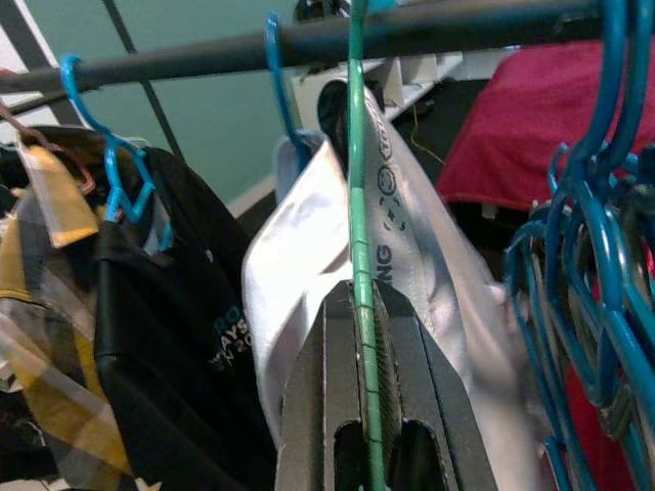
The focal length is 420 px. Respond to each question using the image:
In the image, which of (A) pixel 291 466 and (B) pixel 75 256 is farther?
(B) pixel 75 256

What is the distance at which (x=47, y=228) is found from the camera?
375mm

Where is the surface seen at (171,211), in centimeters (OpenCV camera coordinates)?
(-16.4, -2.9, 43.7)

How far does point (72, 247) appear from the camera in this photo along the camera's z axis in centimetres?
38.2

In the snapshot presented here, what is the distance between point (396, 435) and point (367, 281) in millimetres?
32

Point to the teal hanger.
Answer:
(356, 256)

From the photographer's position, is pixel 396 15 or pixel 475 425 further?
pixel 396 15

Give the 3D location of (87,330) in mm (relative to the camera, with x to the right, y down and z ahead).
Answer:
(-228, 87, 394)

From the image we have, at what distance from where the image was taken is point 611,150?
13.6 centimetres

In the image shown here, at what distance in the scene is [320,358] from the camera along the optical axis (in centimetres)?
7.7

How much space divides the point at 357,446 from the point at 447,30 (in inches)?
6.20

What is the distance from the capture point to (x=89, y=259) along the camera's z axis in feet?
1.273

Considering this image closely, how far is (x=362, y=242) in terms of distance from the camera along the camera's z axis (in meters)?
0.099

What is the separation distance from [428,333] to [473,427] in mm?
19

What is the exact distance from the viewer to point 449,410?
6.9 centimetres

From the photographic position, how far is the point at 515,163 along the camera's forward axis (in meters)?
1.078

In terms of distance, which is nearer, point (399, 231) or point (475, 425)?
point (475, 425)

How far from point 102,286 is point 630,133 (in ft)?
1.207
